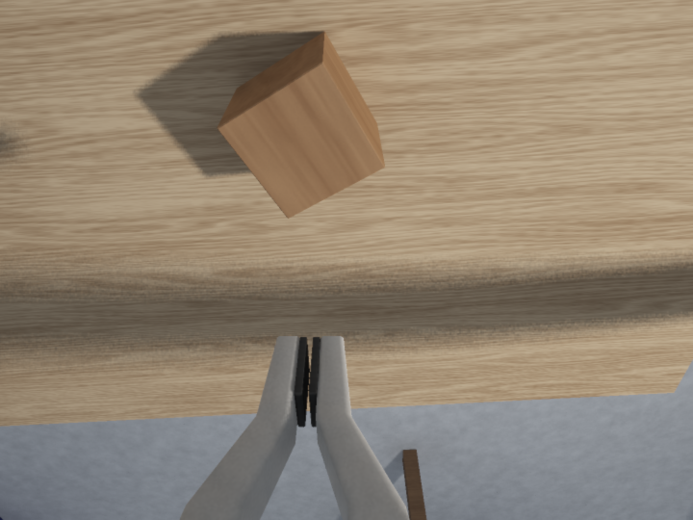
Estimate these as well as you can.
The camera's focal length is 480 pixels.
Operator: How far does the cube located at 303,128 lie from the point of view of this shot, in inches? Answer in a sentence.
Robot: The estimated depth of the cube located at 303,128 from the camera is 8.1 in.
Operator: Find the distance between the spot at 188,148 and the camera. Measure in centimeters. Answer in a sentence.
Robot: The distance between the lens and the spot at 188,148 is 26.8 cm.
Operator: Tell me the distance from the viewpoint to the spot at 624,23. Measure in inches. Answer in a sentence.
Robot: The distance between the lens and the spot at 624,23 is 9.2 in.
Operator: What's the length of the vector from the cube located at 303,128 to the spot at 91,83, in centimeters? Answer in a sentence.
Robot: The distance of the cube located at 303,128 from the spot at 91,83 is about 12.2 cm.
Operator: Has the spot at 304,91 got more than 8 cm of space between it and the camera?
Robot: yes
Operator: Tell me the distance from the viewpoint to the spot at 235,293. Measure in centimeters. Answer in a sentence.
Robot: The spot at 235,293 lies at roughly 33.2 cm from the camera.
